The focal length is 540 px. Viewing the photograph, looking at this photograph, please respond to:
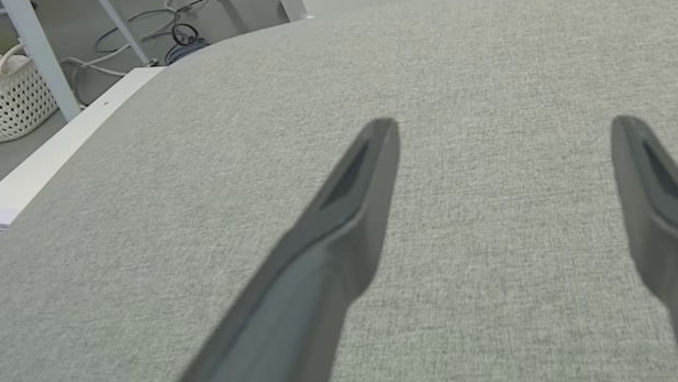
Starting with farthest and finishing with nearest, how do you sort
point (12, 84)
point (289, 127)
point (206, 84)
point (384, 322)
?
point (12, 84) → point (206, 84) → point (289, 127) → point (384, 322)

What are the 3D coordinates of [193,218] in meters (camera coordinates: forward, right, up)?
(0.310, -0.072, -0.012)

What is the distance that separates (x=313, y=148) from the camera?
31.1 cm

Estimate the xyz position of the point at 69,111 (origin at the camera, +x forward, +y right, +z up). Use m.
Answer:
(1.193, -0.516, 0.163)

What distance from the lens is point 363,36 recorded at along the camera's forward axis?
0.397 m

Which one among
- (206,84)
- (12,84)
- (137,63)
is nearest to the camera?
(206,84)

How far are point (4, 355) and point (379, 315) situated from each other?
0.183 metres

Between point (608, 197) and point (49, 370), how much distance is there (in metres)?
0.250

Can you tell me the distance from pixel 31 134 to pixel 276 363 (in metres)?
1.466

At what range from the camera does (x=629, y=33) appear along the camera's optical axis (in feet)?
0.907

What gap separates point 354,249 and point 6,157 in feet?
4.777

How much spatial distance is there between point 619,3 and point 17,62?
136.2 centimetres

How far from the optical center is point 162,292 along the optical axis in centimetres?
28.2

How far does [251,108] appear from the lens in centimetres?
37.2

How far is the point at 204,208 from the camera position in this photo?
313mm

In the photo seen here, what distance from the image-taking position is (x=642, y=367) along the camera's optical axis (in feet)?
0.546

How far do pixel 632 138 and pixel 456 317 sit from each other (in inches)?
5.20

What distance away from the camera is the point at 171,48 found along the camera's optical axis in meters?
1.478

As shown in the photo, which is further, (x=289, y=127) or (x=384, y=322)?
(x=289, y=127)

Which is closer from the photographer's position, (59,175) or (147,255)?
(147,255)

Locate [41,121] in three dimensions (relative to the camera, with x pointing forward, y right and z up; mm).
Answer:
(1364, -646, 163)

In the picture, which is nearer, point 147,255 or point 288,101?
point 147,255

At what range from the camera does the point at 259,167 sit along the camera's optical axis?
318 millimetres
